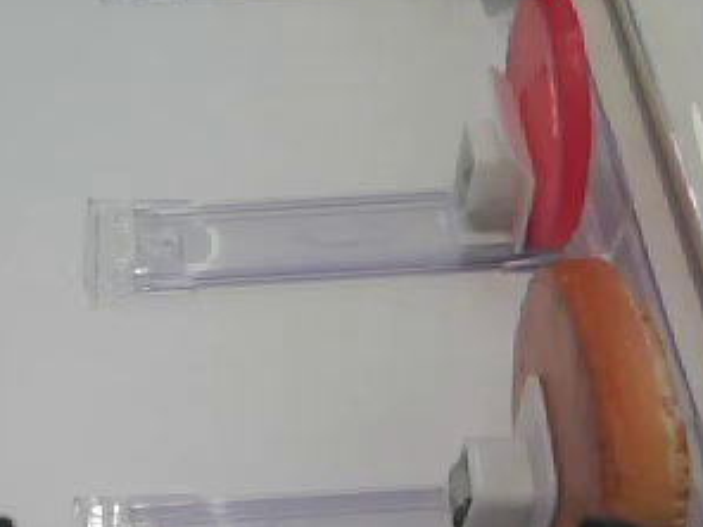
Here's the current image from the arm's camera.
Input: How far is the surface at (630,160) from where the picture was taken?
A. 869 millimetres
B. 423 millimetres
C. 1784 millimetres
D. 206 millimetres
Output: B. 423 millimetres
Input: If I'm looking through this camera, how far away is the surface at (210,523)?
A. 335 millimetres
B. 681 millimetres
Output: A. 335 millimetres
Input: which of the surface at (169,105) and the surface at (153,366) does the camera see from farther away
A. the surface at (153,366)
B. the surface at (169,105)
Output: B. the surface at (169,105)
Input: Find the depth of the surface at (376,150).
A. 300 millimetres
B. 426 millimetres
Output: B. 426 millimetres
Input: How much distance separates the camera from the surface at (210,456)?
A. 233 millimetres
B. 348 millimetres
Output: B. 348 millimetres
Input: How much distance separates the camera from the surface at (566,3)?
A. 1339 millimetres
B. 2593 millimetres
C. 692 millimetres
D. 357 millimetres
Output: D. 357 millimetres
